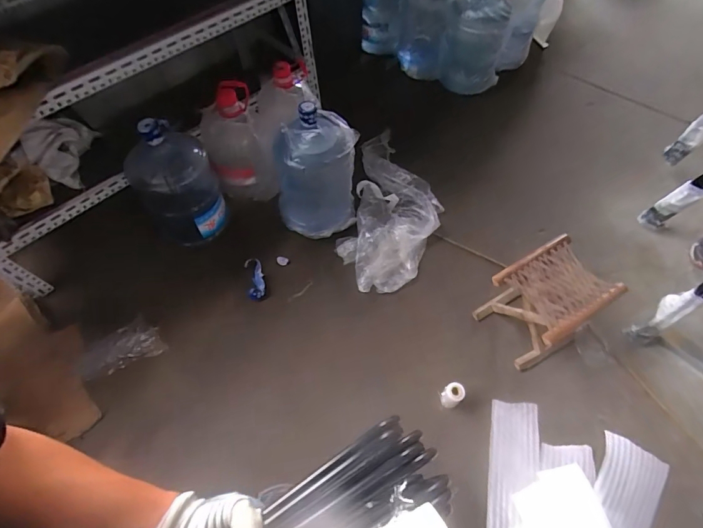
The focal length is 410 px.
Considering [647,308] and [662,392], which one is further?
[647,308]

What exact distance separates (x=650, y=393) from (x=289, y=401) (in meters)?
1.10

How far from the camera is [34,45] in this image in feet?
3.59

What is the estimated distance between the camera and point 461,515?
1.10m

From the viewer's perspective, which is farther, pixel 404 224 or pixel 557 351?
pixel 404 224

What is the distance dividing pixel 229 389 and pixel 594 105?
1.91 metres

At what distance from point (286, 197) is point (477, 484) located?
3.494 ft

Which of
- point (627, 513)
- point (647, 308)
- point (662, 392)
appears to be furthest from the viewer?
point (647, 308)

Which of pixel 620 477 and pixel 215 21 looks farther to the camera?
pixel 215 21

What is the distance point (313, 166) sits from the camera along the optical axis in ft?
4.19

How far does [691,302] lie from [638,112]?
39.45 inches

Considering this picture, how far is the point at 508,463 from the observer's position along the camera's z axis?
113.9cm

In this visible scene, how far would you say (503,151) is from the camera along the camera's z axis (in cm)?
185.1

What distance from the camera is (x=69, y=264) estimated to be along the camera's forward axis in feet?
4.71

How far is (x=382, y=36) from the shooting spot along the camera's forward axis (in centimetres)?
197.8

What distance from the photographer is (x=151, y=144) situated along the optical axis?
48.24 inches

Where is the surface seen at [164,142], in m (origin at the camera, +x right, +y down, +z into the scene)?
(-0.567, -0.368, 1.251)

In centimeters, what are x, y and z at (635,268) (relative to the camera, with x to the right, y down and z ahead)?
(101.1, 1.4, 146.7)

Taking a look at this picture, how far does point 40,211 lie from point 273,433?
99.3 cm

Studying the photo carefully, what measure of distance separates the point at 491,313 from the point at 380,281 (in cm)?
38.3

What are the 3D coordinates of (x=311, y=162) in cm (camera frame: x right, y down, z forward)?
(-12.5, -31.4, 127.9)

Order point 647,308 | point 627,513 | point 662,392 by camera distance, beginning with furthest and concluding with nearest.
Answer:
point 647,308 > point 662,392 > point 627,513

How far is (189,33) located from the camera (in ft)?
3.99
